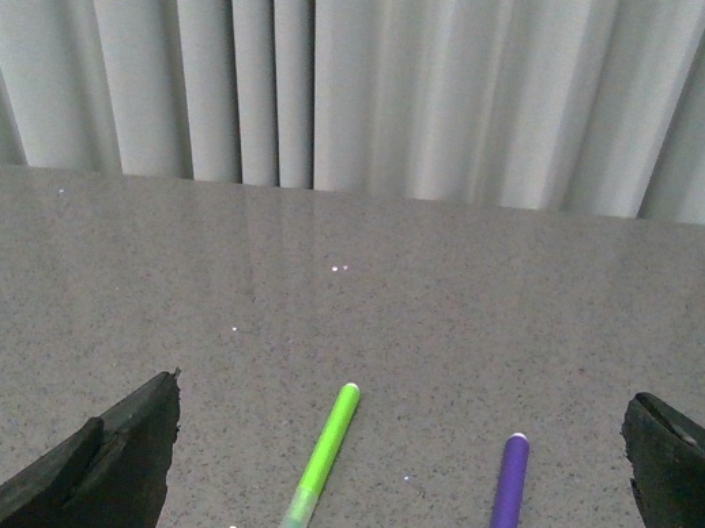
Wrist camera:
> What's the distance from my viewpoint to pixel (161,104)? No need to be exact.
Somewhere near 0.72 meters.
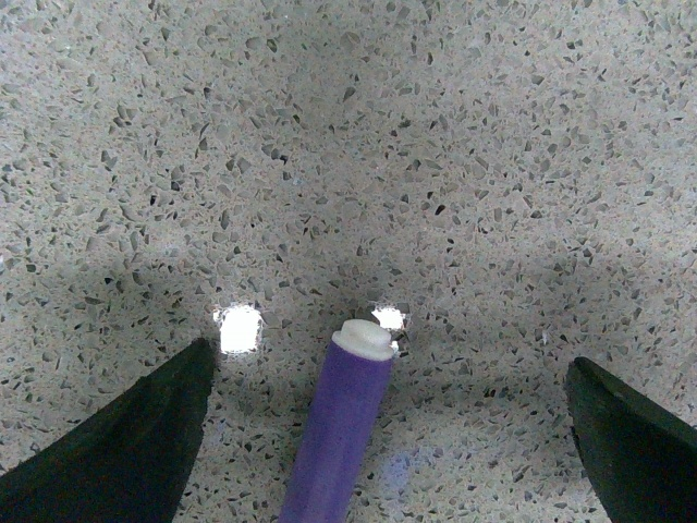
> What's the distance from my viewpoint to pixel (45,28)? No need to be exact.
Somewhere near 0.09 meters.
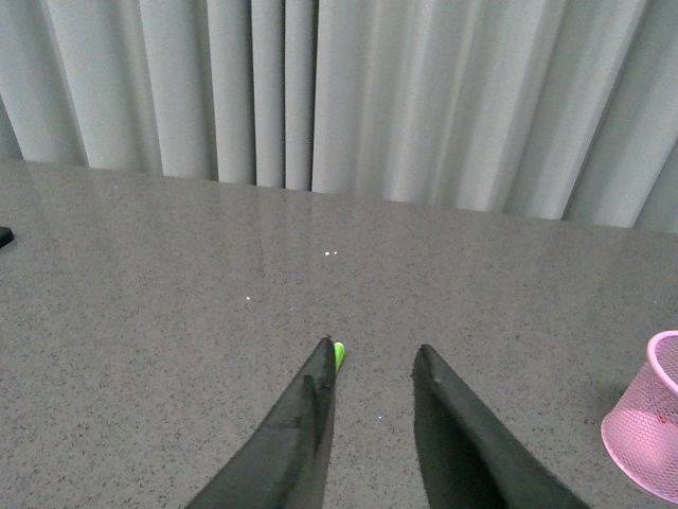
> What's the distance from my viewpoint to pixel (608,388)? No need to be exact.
Somewhere near 0.39 meters.
